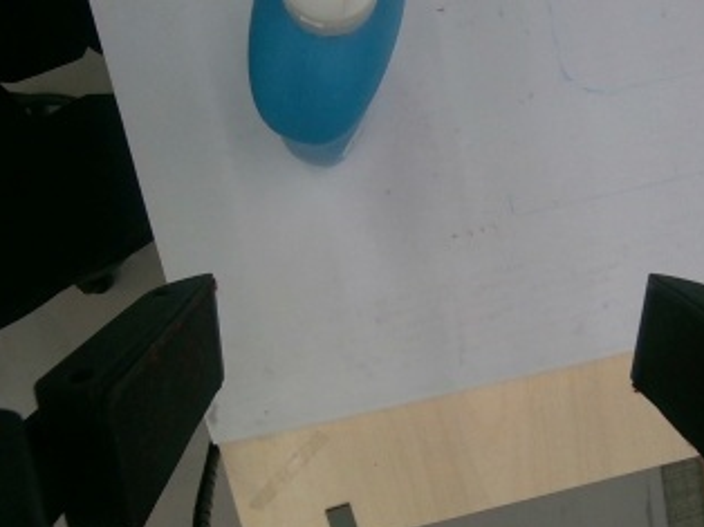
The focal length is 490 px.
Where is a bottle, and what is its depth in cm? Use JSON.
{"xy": [321, 70], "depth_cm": 16.8}
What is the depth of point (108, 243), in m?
0.504
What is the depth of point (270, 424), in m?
0.364
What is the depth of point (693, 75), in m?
0.353
